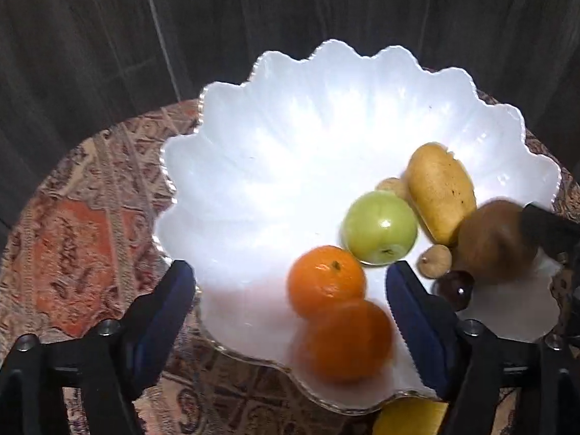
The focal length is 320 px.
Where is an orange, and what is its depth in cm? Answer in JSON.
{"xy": [325, 277], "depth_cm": 16.4}
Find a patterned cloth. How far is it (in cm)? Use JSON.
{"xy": [229, 427], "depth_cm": 14.6}
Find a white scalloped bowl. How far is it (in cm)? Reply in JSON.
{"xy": [280, 152], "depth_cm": 25.7}
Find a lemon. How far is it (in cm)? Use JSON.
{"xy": [405, 429], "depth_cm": 10.9}
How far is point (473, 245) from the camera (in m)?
0.161
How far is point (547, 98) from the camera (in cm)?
31.4
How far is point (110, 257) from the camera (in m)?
0.216
